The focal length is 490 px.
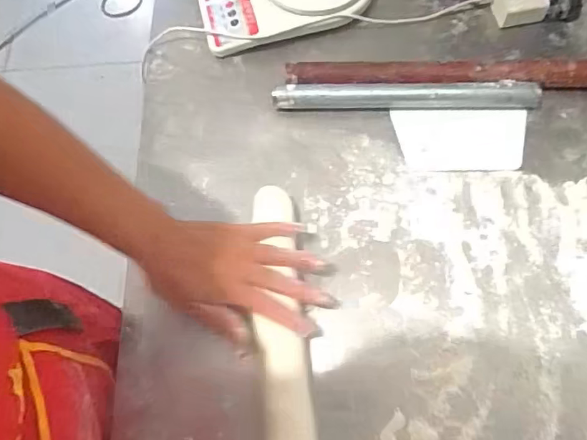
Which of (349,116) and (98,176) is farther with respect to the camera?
(349,116)

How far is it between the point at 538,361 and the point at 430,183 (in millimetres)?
206

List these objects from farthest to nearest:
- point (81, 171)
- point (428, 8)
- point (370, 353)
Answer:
point (428, 8), point (370, 353), point (81, 171)

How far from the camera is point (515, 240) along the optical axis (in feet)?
1.578

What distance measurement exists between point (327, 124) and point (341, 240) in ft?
0.470

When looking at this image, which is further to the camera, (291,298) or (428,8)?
(428,8)

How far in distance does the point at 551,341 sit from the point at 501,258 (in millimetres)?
89

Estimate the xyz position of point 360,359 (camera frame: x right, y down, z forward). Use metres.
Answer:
(0.064, 0.131, 0.452)

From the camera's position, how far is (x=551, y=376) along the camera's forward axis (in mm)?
423

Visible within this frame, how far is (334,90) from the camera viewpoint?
550mm

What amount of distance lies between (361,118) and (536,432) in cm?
36.3

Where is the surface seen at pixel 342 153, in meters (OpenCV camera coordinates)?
(0.056, -0.075, 0.541)

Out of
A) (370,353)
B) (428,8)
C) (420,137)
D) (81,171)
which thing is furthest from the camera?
(428,8)

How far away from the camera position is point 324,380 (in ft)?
1.478

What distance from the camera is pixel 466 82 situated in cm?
53.2

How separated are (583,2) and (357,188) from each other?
0.381 m

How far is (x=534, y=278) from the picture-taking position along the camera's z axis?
1.513 feet

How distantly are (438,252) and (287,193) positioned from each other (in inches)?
6.66

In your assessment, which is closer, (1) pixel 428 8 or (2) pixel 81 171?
(2) pixel 81 171

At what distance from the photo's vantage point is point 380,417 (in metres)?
0.432

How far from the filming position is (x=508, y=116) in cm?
52.9

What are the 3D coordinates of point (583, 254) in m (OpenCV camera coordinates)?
(0.291, 0.035, 0.467)

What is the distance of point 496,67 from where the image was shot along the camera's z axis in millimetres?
531
